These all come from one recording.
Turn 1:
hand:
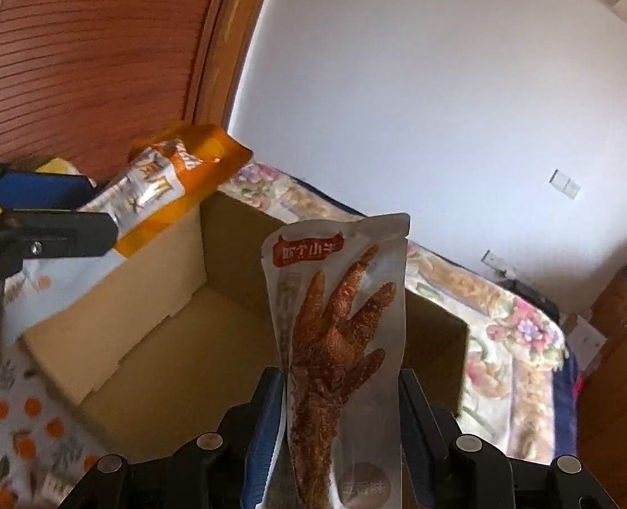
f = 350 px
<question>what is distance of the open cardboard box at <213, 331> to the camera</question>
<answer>35 centimeters, roughly.</answer>
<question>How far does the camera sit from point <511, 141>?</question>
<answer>The camera is 146 centimeters from point <511, 141>.</answer>
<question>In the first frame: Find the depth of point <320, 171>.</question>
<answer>The depth is 202 centimeters.</answer>
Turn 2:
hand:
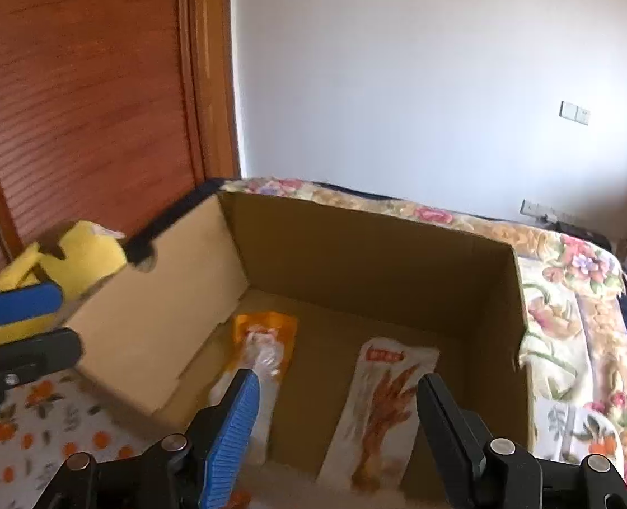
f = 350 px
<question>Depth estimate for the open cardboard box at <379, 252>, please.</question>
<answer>Approximately 32 centimeters.</answer>
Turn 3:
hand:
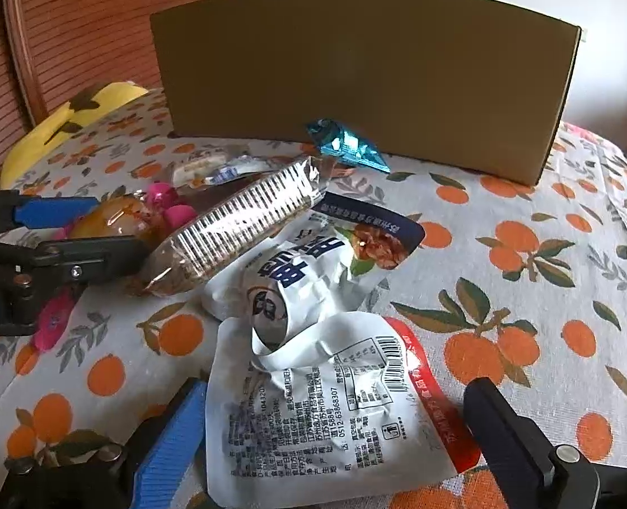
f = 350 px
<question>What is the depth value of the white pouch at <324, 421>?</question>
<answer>9 centimeters, roughly.</answer>
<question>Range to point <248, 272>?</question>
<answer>Its depth is about 14 centimeters.</answer>
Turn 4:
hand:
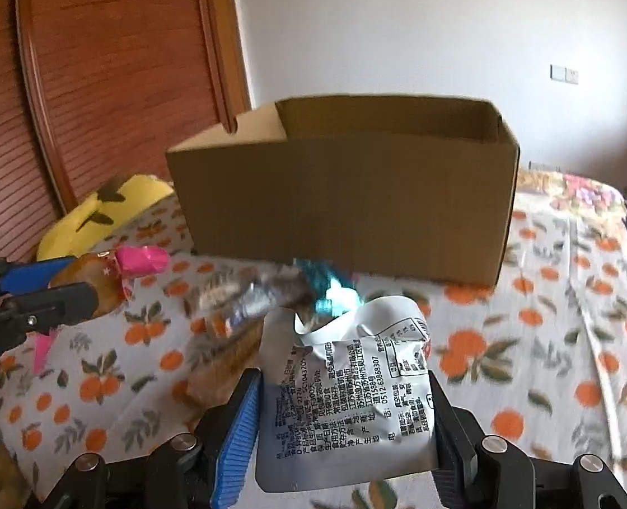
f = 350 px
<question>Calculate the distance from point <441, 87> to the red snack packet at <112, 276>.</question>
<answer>approx 197 centimeters</answer>
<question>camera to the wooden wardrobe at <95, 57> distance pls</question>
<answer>It's 68 centimeters away.</answer>
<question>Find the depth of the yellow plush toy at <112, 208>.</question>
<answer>Approximately 67 centimeters.</answer>
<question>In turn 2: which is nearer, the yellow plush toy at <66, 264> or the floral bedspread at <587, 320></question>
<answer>That would be the yellow plush toy.</answer>
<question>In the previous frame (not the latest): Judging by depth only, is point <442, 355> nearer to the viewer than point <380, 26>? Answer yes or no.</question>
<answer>yes</answer>
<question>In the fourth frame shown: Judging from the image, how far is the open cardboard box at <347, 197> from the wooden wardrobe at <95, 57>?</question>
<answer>Roughly 90 centimeters in a straight line.</answer>
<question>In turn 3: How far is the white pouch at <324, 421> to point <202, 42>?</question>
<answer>Close to 26 centimeters.</answer>
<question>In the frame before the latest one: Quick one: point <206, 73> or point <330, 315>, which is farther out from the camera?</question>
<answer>Point <206, 73> is more distant.</answer>
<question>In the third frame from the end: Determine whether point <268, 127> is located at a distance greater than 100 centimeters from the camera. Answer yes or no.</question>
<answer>yes</answer>
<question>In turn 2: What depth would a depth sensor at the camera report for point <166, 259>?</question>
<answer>Looks like 30 centimeters.</answer>
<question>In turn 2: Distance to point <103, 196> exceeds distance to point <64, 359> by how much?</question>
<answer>68 centimeters more distance.</answer>
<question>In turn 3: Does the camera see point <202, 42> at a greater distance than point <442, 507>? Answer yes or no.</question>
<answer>yes</answer>
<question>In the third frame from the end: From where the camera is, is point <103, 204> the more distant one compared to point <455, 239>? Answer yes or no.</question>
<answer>yes</answer>
